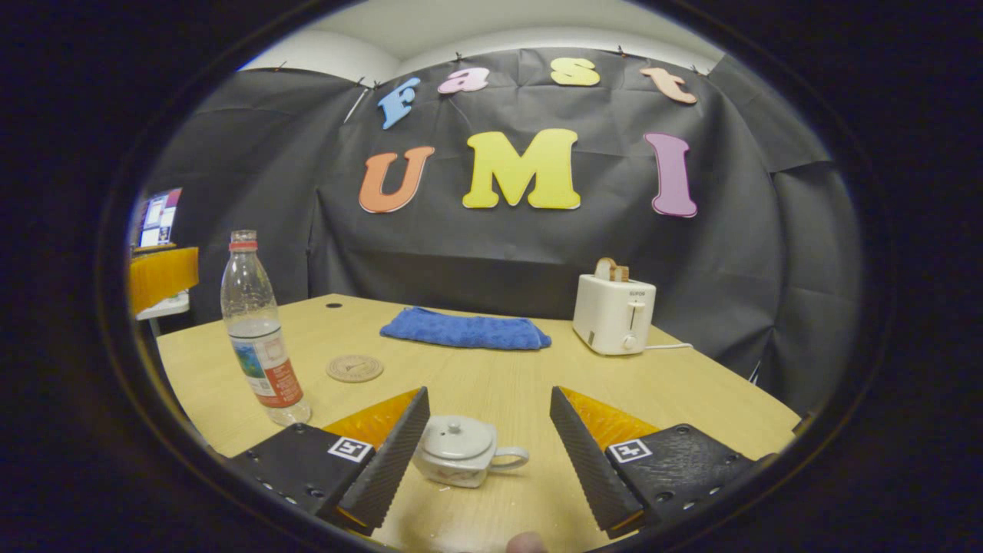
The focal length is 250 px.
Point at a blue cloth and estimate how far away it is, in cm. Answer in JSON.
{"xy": [465, 329], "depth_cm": 53.2}
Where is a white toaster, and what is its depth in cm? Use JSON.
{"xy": [613, 313], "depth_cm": 45.2}
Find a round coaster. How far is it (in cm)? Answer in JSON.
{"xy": [354, 368], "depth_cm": 33.4}
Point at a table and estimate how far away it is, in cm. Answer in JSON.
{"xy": [491, 376], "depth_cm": 37.0}
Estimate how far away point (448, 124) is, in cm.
79.9
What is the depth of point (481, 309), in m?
0.855
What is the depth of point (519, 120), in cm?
68.3
